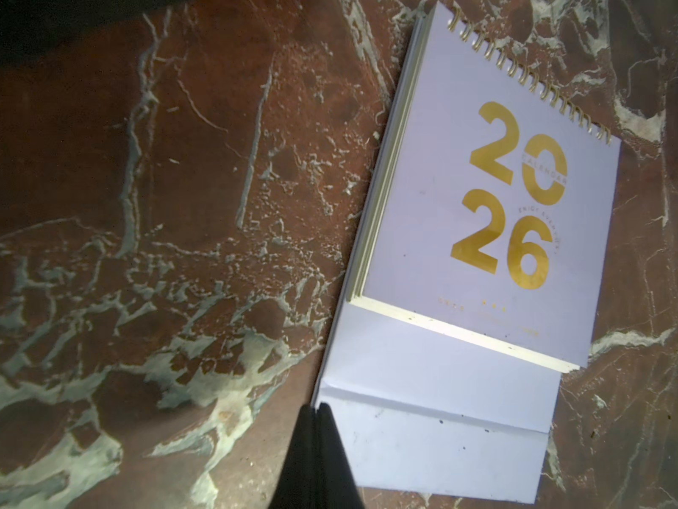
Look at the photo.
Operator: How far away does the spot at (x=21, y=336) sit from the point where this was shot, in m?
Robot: Close to 0.086 meters.
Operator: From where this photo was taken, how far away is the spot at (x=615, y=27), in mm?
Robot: Estimated at 223 millimeters.
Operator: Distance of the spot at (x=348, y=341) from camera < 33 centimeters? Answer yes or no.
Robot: yes
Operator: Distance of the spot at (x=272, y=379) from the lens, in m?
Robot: 0.120 meters.
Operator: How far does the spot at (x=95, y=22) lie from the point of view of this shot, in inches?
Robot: Roughly 3.7 inches.
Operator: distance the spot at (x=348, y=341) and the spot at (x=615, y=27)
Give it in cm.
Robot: My estimate is 28.7 centimeters.
